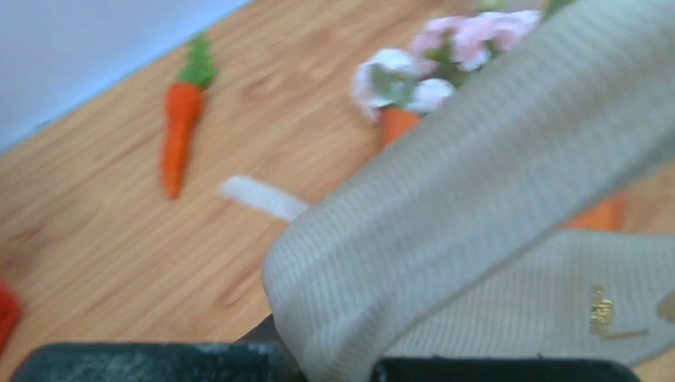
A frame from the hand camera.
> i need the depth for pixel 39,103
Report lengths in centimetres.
About 53.2 cm.
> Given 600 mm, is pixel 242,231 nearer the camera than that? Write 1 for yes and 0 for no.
1
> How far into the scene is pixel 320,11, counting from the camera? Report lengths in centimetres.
60.6 cm from the camera.
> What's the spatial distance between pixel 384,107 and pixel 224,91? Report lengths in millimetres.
Estimated: 210 mm.
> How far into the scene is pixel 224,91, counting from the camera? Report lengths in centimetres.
Maybe 53.0 cm.
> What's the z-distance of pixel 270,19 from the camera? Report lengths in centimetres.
Somewhere near 60.8 cm.
